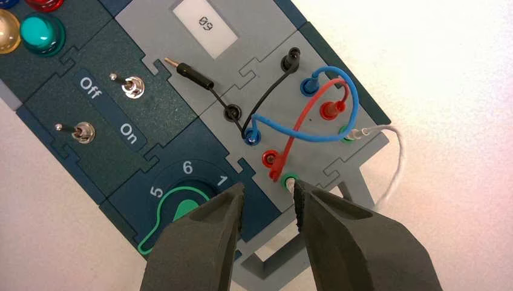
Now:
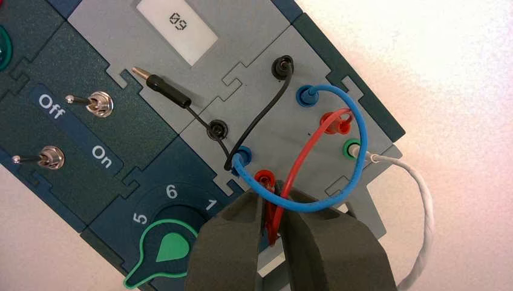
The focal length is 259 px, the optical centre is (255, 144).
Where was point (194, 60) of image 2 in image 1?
[217, 54]
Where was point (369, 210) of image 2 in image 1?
[362, 190]
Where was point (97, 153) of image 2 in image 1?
[124, 130]
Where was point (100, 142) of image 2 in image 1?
[129, 121]
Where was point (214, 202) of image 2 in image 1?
[225, 178]
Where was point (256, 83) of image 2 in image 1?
[267, 76]
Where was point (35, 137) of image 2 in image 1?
[71, 114]
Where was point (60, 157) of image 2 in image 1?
[92, 133]
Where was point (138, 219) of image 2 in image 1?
[154, 193]
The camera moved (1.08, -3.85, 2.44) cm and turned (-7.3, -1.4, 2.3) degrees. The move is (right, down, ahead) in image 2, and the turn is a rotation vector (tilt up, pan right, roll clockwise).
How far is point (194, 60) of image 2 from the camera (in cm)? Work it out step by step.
Match in image 1: (217, 54)
Lens distortion: small
Without the rotation = (217, 54) rotated by (7.3, 1.4, -2.3) degrees = (217, 17)
Parallax in y = 17 − 60 = -43 px
Pixels from centre = 17 − 144 = -127 px
Depth = (focal length × move down − pixels from centre × move ahead) ÷ parallax = (259 × (-3.85) − (-127) × 2.44) ÷ (-43) = (-997.15 − (-309.88)) ÷ (-43) = -687.27 ÷ (-43) = 16.0 cm
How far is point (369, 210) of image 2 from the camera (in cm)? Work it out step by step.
Match in image 1: (362, 190)
Lens distortion: small
Without the rotation = (362, 190) rotated by (7.3, 1.4, -2.3) degrees = (369, 152)
Parallax in y = 152 − 210 = -58 px
Pixels from centre = 152 − 144 = 8 px
Depth = (focal length × move down − pixels from centre × move ahead) ÷ parallax = (259 × (-3.85) − 8 × 2.44) ÷ (-58) = (-997.15 − 19.52) ÷ (-58) = -1016.67 ÷ (-58) = 17.5 cm
